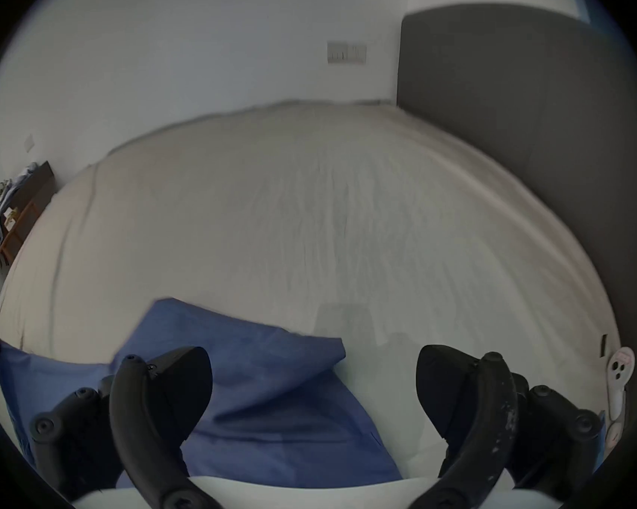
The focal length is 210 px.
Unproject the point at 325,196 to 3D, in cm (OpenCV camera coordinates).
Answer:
(1.0, -8.1, 29.0)

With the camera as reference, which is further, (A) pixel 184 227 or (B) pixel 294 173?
(B) pixel 294 173

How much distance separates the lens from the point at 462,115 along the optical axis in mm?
445

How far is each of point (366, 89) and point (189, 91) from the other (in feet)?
2.703

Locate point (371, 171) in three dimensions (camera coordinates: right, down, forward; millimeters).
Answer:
(91, -143, 338)

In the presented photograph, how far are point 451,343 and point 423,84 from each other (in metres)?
0.863

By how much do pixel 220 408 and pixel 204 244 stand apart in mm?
184

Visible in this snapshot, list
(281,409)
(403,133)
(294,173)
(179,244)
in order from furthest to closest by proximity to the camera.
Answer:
(403,133) > (294,173) > (179,244) > (281,409)

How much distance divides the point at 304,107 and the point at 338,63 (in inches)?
11.81

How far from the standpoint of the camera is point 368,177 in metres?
0.324

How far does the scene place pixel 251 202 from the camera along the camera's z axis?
285mm

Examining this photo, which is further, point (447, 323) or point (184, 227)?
point (184, 227)

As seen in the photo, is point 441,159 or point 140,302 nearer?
point 140,302

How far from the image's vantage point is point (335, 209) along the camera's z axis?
0.271m

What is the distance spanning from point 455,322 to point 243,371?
0.200 meters

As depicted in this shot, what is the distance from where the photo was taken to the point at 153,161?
445 millimetres

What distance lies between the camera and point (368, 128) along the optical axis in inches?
19.71

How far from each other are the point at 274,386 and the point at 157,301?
15.1 centimetres

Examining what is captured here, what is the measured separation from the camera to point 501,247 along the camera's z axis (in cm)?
22.0

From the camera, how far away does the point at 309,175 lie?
0.330 meters

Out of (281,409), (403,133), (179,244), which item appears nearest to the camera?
(281,409)

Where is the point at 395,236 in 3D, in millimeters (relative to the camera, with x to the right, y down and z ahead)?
(90, -21, 238)

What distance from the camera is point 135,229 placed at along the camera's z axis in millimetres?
259
